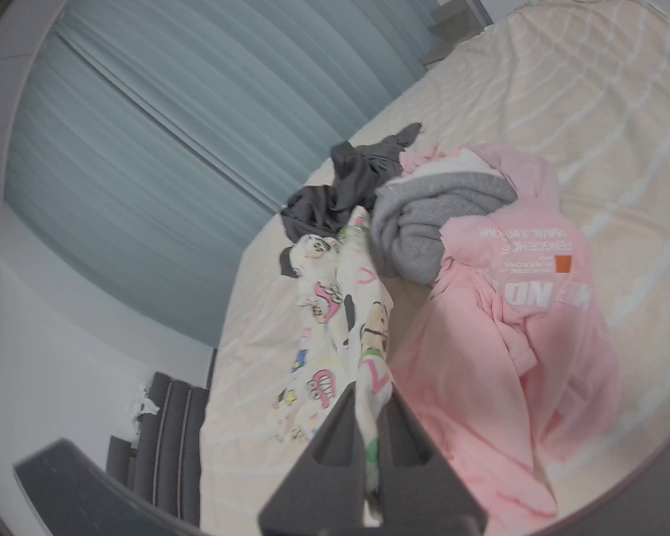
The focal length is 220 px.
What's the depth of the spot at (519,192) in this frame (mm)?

around 150 mm

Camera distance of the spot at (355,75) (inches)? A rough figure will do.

around 40 in

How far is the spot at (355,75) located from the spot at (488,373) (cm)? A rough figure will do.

around 147 cm

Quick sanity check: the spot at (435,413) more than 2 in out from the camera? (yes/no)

yes

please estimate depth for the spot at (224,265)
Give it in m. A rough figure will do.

around 1.64 m

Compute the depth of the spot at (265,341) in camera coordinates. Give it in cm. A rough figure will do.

around 51 cm

